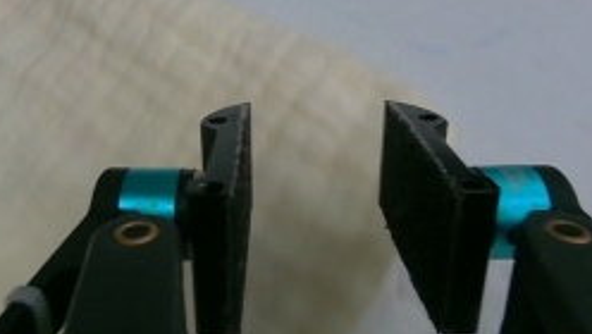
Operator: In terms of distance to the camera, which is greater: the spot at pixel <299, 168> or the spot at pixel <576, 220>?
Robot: the spot at pixel <299, 168>
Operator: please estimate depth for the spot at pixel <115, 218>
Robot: 7.6 cm
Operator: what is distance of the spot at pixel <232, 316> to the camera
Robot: 8.0 cm
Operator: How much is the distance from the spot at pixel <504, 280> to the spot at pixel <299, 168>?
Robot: 5.7 cm
